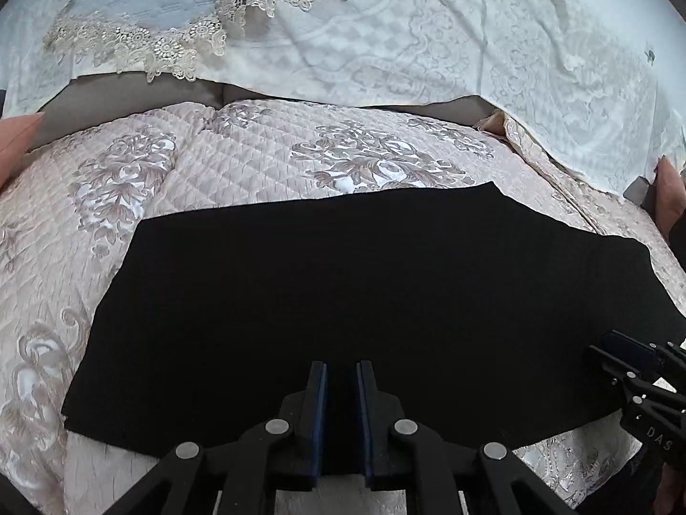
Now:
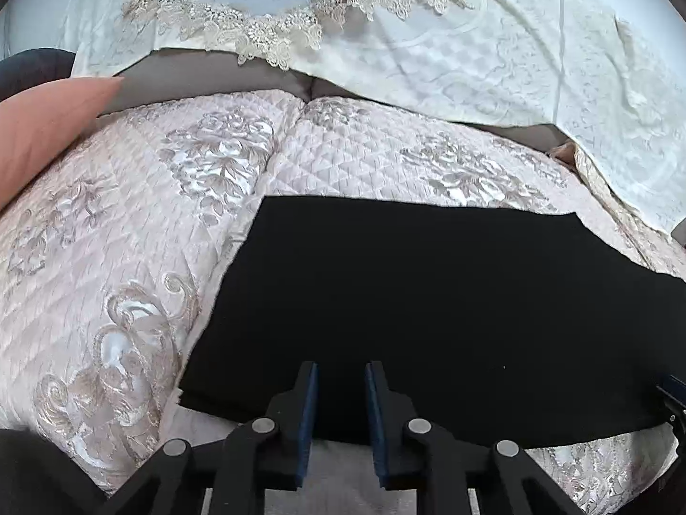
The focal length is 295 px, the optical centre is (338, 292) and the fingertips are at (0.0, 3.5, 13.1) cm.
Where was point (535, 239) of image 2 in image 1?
[442, 216]
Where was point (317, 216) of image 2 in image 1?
[188, 231]
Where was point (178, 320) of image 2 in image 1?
[76, 351]
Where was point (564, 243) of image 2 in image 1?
[480, 215]
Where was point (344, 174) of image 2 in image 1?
[225, 182]
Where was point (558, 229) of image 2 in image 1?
[470, 202]
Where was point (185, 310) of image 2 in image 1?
[80, 342]
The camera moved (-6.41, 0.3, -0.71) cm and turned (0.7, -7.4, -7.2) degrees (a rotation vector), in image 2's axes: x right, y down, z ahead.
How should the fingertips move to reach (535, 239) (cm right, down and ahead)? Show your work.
Same point in image 1: (442, 216)
Lens distortion: too large to triangulate
Estimated depth ≈ 20.6 cm
Right of the camera ≈ 16.6 cm
Down from the camera ≈ -4.5 cm
From the fingertips = (right, down, depth) - fingertips = (16.6, -4.5, 20.6) - (0.0, 3.5, 13.1) = (16.6, -8.0, 7.5) cm
Between the fingers? no
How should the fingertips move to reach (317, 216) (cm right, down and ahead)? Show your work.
Same point in image 1: (188, 231)
Lens distortion: too large to triangulate
Estimated depth ≈ 20.2 cm
Right of the camera = (x - centre x) × depth / focal length = (317 - 338) × 20.2 / 295 = -1.4 cm
Down from the camera = (y - centre y) × depth / focal length = (216 - 292) × 20.2 / 295 = -5.2 cm
From the fingertips = (right, down, depth) - fingertips = (-1.4, -5.2, 20.2) - (0.0, 3.5, 13.1) = (-1.4, -8.7, 7.1) cm
Between the fingers? no
